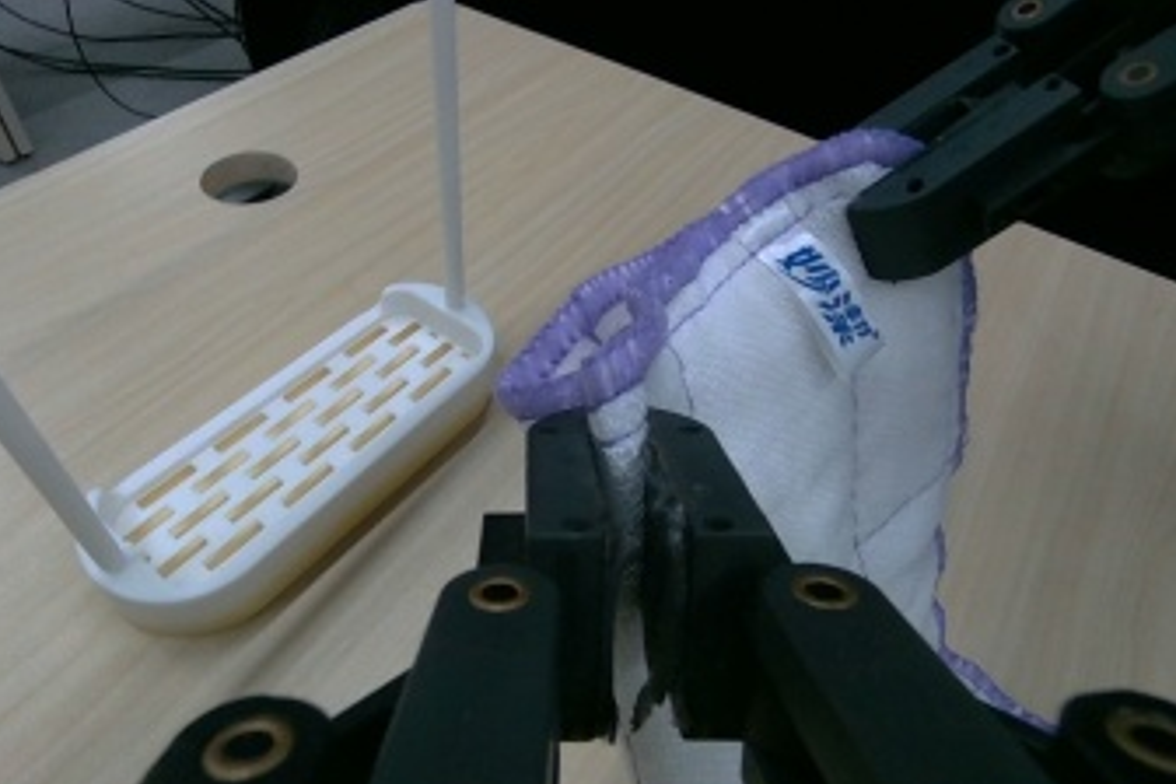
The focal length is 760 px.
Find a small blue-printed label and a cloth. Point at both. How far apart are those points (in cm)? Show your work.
Small blue-printed label: at (792, 253), depth ≈ 12.6 cm
Cloth: at (740, 330), depth ≈ 11.8 cm
Gap in the image plane ≈ 1.7 cm
Depth gap = 12.6 - 11.8 = 0.8 cm
Distance = sqrt(gap in the image plane^2 + depth gap^2) = sqrt(1.7^2 + 0.8^2) = 1.9 cm
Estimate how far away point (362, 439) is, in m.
0.28
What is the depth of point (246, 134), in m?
0.42
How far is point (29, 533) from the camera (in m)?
0.26
